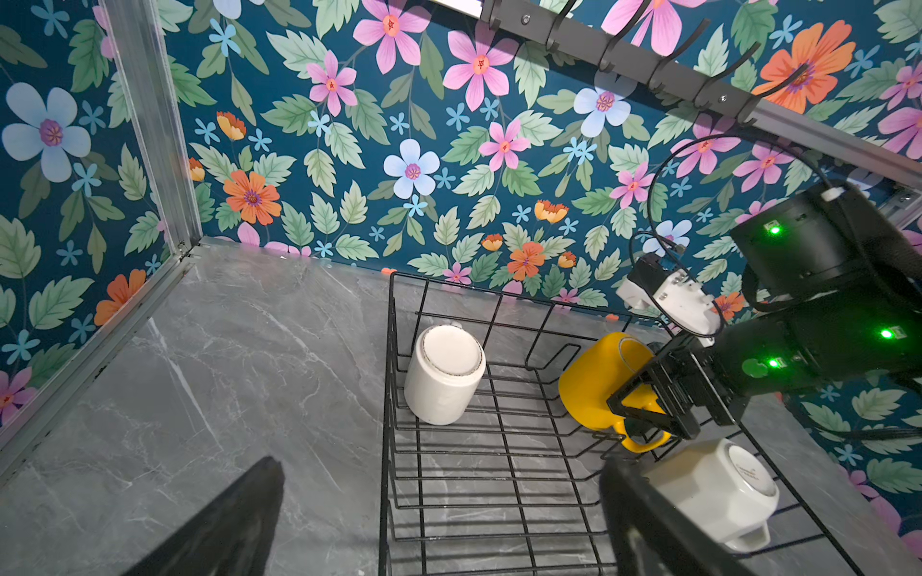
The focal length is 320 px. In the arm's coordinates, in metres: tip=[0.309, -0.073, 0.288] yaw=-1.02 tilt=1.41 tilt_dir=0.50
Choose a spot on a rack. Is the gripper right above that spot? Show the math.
Rack: at (488, 483)
Spot straight below the gripper: below the picture
Error right in the picture ≈ 0.130 m
Error up in the picture ≈ 0.128 m
Picture right, in the arm's axes = (cos(yaw), sin(yaw)) = (cos(-1.02), sin(-1.02)) = (0.523, -0.852)
Picture up, in the arm's axes = (-sin(yaw), cos(yaw)) = (0.852, 0.523)
Move = error right × picture right + error up × picture up = 0.130 × (0.523, -0.852) + 0.128 × (0.852, 0.523) = (0.177, -0.044) m
Target = tip + move = (0.309, -0.073) + (0.177, -0.044) = (0.486, -0.117) m
Length of the move = √(0.177² + (-0.044)²) = 0.182 m
Lined up (within 0.02 m)? 0.182 ≥ 0.02, so no
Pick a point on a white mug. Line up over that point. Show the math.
White mug: at (449, 358)
Spot straight below the gripper: below the picture
Error right in the picture ≈ 0.052 m
Error up in the picture ≈ 0.194 m
Picture right, in the arm's axes = (cos(yaw), sin(yaw)) = (cos(-1.02), sin(-1.02)) = (0.523, -0.852)
Picture up, in the arm's axes = (-sin(yaw), cos(yaw)) = (0.852, 0.523)
Move = error right × picture right + error up × picture up = 0.052 × (0.523, -0.852) + 0.194 × (0.852, 0.523) = (0.192, 0.057) m
Target = tip + move = (0.309, -0.073) + (0.192, 0.057) = (0.501, -0.016) m
Length of the move = √(0.192² + 0.057²) = 0.200 m
Lined up before moving (within 0.02 m)? 0.200 ≥ 0.02, so no
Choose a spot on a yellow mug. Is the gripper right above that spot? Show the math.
Yellow mug: at (619, 354)
Spot straight below the gripper: below the picture
Error right in the picture ≈ 0.233 m
Error up in the picture ≈ 0.198 m
Picture right, in the arm's axes = (cos(yaw), sin(yaw)) = (cos(-1.02), sin(-1.02)) = (0.523, -0.852)
Picture up, in the arm's axes = (-sin(yaw), cos(yaw)) = (0.852, 0.523)
Move = error right × picture right + error up × picture up = 0.233 × (0.523, -0.852) + 0.198 × (0.852, 0.523) = (0.291, -0.095) m
Target = tip + move = (0.309, -0.073) + (0.291, -0.095) = (0.600, -0.168) m
Length of the move = √(0.291² + (-0.095)²) = 0.306 m
Lined up (within 0.02 m)? 0.306 ≥ 0.02, so no
